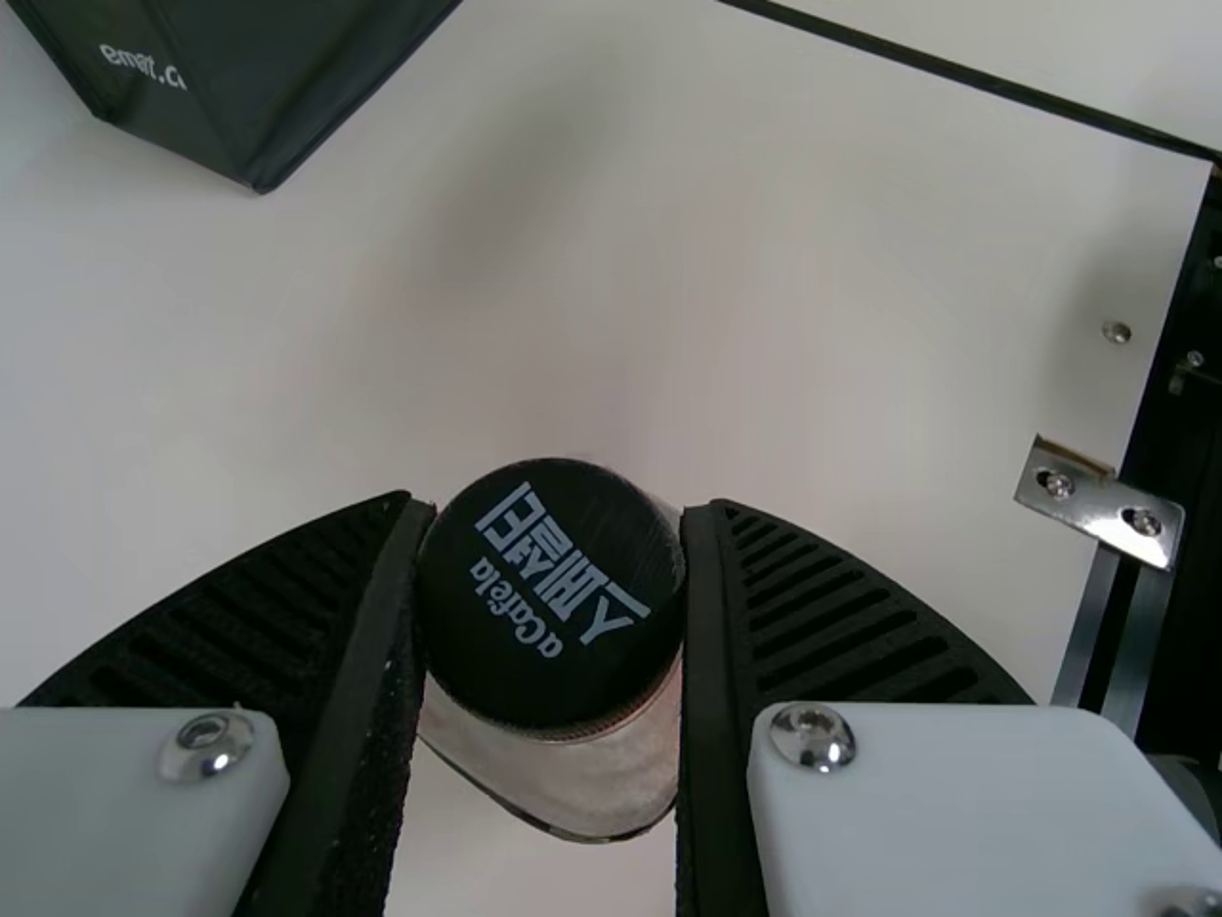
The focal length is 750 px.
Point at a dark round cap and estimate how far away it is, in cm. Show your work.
Location: (548, 574)
Edge pixels: (550, 459), (550, 732)
Size in pixels = 732 - 459 = 273 px
Physical size ≈ 3.9 cm
Distance = focal length · physical size / size in pixels = 750 · 3.9 / 273 = 10.7 cm
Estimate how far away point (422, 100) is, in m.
0.454
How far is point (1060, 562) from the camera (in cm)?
32.7
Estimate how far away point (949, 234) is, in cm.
40.6
